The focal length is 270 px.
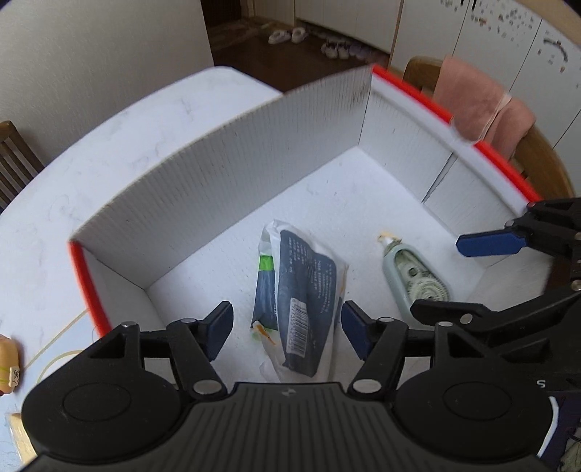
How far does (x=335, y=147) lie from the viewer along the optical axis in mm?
277

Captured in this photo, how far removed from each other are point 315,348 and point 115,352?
0.420 feet

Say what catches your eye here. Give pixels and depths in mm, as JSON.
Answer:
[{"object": "white corrugated box", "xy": [232, 174], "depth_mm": 210}, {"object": "white table", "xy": [109, 145], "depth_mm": 327}, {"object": "pale green correction tape dispenser", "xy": [410, 272], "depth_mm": 220}]

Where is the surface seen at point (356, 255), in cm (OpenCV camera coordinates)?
(6.3, 1.3, 24.3)

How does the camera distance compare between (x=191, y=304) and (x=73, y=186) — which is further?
(x=73, y=186)

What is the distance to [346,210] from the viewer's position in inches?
10.38

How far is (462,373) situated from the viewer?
0.057 m

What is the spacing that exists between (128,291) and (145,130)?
263 millimetres

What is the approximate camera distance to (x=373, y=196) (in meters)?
0.270

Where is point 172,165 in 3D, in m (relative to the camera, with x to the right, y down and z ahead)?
(-0.076, -0.051, 0.164)

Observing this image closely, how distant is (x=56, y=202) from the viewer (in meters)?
0.288

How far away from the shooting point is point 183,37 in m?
0.845

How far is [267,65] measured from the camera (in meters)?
1.717

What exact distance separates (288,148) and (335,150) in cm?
7.4

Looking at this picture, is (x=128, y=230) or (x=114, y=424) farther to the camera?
(x=128, y=230)

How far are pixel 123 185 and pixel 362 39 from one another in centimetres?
206.2

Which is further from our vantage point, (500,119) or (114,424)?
(500,119)

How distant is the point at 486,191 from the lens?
179 mm
